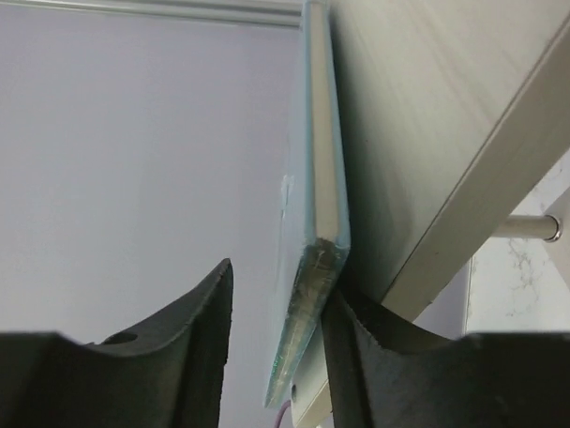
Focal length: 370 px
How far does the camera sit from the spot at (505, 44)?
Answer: About 5.6 cm from the camera.
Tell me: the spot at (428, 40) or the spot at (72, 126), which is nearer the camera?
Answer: The spot at (428, 40) is nearer the lens.
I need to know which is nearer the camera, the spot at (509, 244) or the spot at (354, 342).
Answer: The spot at (354, 342) is nearer.
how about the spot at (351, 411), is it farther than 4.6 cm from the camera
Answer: yes
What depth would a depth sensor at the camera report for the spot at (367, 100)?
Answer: About 12.4 cm from the camera.
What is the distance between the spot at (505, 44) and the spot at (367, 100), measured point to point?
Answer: It comes to 7.0 cm.
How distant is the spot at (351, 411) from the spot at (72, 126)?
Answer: I'd say 66.9 cm.
